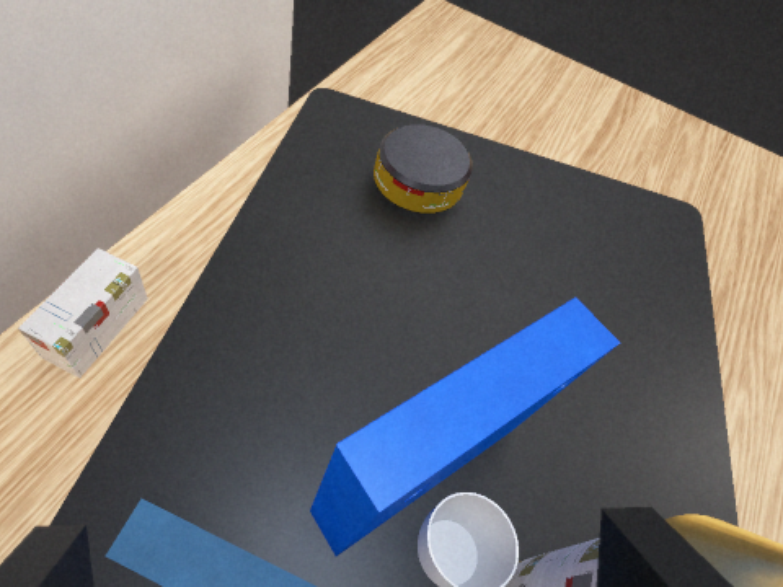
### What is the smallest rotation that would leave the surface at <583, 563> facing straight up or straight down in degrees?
90°

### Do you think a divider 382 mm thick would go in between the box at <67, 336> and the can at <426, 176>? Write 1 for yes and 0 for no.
0

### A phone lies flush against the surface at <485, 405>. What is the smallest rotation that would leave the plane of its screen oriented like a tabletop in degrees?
0°

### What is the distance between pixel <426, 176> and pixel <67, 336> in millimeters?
298 mm

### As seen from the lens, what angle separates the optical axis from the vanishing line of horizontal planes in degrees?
54°

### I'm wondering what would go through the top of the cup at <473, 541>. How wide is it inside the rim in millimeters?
47 mm

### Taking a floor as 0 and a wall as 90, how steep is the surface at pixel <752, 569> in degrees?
64°

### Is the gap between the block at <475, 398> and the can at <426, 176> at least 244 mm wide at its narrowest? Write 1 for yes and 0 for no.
0

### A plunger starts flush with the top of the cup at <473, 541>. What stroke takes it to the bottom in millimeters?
43 mm

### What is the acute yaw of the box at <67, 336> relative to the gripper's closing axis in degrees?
63°

